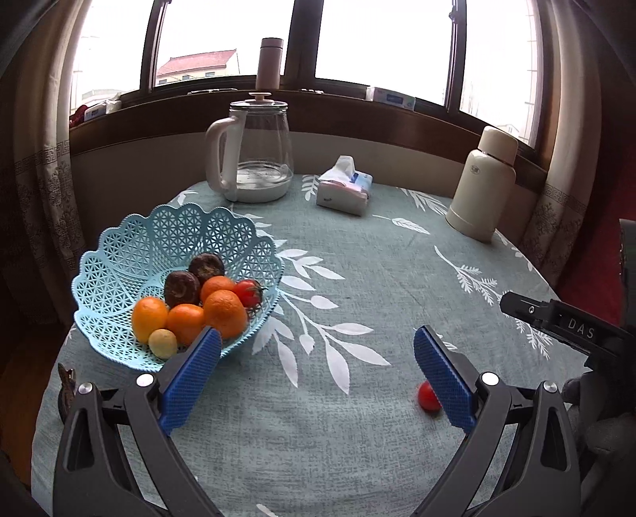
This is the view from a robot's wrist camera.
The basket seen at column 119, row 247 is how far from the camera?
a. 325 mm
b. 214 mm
b. 214 mm
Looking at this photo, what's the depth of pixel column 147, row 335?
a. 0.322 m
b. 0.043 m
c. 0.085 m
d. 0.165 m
d. 0.165 m
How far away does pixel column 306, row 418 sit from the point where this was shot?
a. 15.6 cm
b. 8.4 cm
a. 15.6 cm
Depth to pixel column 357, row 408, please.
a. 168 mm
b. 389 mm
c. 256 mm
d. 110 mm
a. 168 mm
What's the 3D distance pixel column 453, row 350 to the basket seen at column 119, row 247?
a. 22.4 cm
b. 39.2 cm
b. 39.2 cm
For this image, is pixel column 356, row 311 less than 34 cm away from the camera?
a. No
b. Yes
b. Yes
